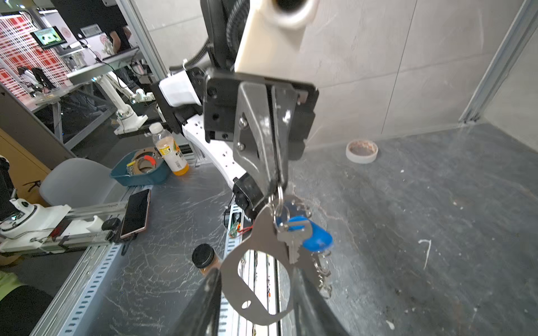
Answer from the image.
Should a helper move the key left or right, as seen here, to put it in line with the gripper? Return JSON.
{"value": "left"}
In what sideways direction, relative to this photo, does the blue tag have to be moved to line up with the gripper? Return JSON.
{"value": "left"}
